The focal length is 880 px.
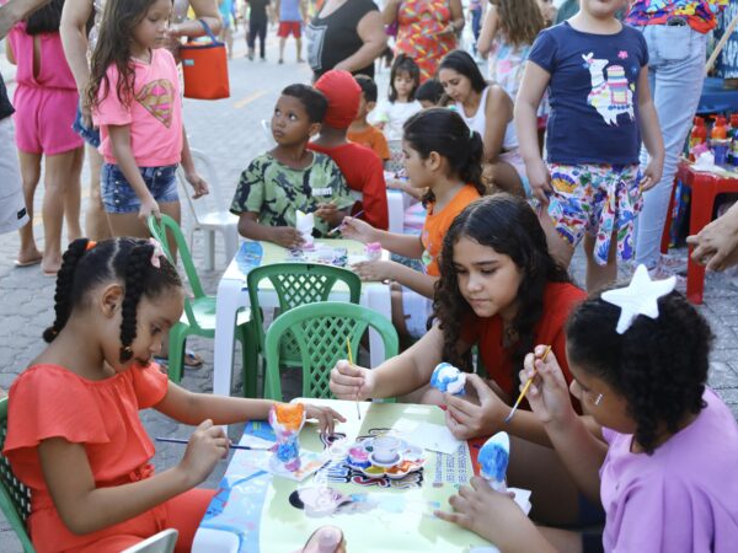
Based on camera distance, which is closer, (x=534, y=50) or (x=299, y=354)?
(x=299, y=354)

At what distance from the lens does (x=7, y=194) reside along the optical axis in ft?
12.5

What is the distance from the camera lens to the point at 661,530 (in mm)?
1758

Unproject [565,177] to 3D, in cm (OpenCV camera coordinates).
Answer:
(99, -50, 442)

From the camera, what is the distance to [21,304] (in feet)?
17.5

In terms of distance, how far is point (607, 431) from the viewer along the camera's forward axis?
223cm

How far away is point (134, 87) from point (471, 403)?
264 cm

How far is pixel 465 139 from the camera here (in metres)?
3.91

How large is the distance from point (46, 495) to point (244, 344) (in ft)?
6.11

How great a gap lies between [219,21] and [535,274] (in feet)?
11.6

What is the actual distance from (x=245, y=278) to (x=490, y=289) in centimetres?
139

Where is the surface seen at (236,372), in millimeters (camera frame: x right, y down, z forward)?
(-668, 489, 4513)

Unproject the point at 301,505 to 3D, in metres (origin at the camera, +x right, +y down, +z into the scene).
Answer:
(-0.15, 0.53, 2.04)

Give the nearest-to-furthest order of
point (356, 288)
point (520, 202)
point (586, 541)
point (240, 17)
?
point (586, 541) → point (520, 202) → point (356, 288) → point (240, 17)

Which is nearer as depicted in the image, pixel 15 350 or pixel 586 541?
pixel 586 541

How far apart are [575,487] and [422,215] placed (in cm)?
320

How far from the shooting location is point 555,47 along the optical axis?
4.26 meters

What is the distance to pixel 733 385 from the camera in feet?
13.6

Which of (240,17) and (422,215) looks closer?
(422,215)

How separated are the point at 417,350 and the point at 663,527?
3.90 ft

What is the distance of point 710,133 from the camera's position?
19.7 feet

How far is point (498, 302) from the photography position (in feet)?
8.72

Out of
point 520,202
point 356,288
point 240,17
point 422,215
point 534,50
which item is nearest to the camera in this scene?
point 520,202
